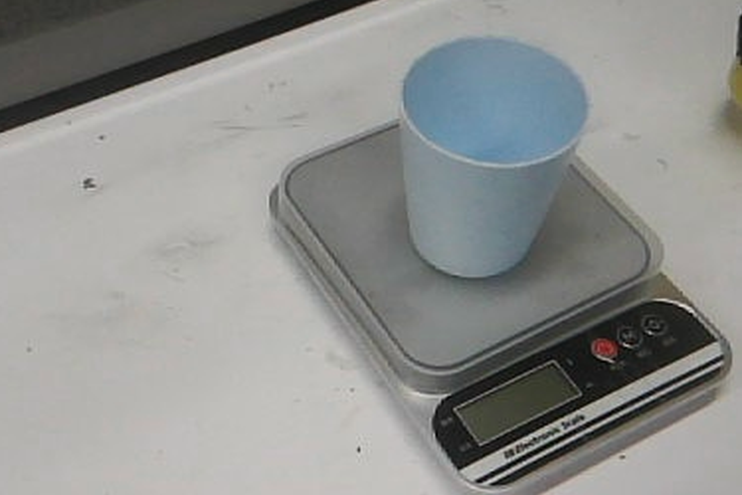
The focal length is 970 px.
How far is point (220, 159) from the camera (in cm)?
53.3
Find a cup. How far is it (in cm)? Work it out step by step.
Pixel: (495, 109)
Edge pixels: (493, 38), (493, 274)
Size in pixels = 274 − 38 = 236 px
Physical size ≈ 9.9 cm
Distance = focal length × physical size / size in pixels = 970 × 9.9 / 236 = 40.7 cm
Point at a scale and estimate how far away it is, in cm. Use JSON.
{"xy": [535, 371], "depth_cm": 42.9}
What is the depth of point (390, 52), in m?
0.59
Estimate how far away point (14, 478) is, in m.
0.42
